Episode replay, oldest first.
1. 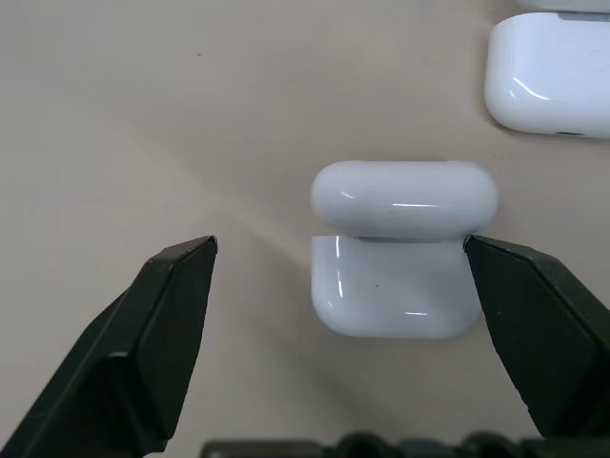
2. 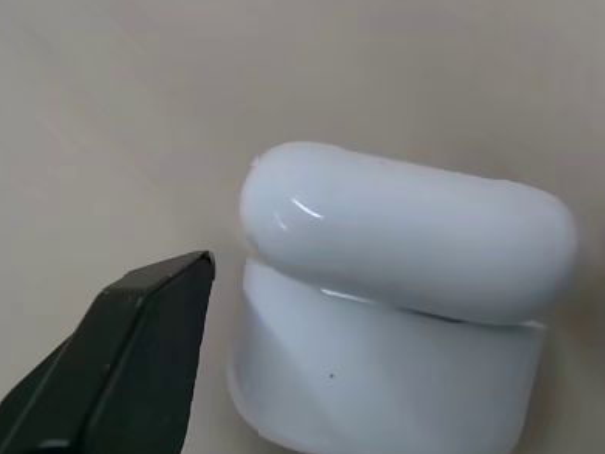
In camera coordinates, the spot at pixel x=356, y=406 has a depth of 9 cm.
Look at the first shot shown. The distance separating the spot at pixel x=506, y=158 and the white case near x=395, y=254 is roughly 5 cm.
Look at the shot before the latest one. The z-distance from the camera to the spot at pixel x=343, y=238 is 11 cm.
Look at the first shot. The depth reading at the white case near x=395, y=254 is 10 cm.
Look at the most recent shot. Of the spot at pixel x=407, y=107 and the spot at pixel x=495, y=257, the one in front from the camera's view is the spot at pixel x=495, y=257.
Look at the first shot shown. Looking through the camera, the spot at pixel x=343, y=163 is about 10 cm away.
